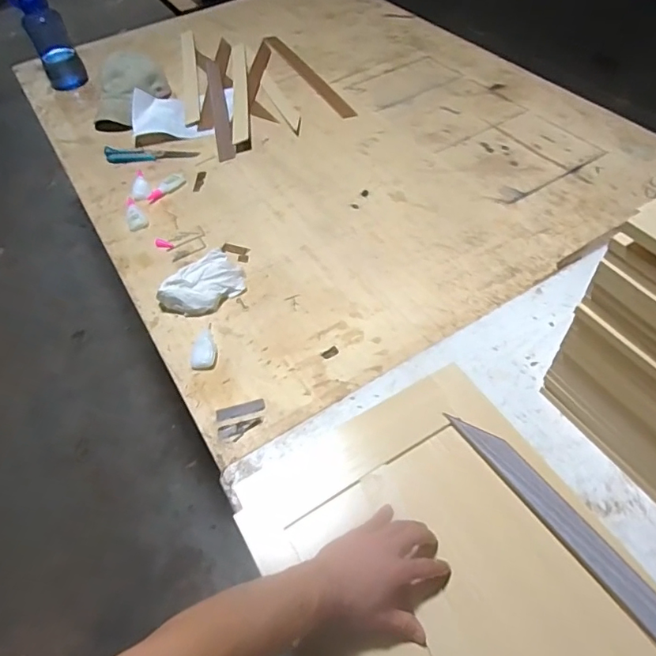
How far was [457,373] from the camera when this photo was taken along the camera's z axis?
0.760 metres

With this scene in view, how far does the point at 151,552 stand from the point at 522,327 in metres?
1.250

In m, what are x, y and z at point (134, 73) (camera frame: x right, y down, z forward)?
(-0.527, -0.695, 1.338)

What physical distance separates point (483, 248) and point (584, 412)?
0.386 meters

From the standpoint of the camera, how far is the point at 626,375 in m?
0.604

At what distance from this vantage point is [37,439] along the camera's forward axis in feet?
6.227

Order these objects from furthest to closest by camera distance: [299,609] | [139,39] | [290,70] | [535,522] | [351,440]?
[139,39]
[290,70]
[351,440]
[535,522]
[299,609]

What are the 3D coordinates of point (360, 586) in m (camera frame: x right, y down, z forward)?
(0.035, 0.279, 0.529)

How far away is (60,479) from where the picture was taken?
176.7 centimetres

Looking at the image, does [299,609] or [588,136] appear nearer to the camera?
[299,609]

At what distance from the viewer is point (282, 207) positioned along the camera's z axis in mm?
1099

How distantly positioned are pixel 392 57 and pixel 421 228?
72.6 centimetres

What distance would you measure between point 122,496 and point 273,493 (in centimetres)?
118.8

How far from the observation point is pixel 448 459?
68.1cm

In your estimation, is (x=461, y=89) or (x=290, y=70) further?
(x=290, y=70)

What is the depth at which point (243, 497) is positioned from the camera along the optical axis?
2.265 feet

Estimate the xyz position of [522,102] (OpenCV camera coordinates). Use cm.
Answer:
(48.5, -56.2, 122.2)

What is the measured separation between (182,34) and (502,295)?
1.446 m

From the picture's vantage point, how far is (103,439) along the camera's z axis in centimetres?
183.3

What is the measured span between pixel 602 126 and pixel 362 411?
94.6cm

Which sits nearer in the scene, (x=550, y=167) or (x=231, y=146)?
(x=550, y=167)

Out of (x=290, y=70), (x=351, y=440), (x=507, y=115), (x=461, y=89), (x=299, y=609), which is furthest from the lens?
(x=290, y=70)

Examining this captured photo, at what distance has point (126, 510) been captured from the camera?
1597 mm
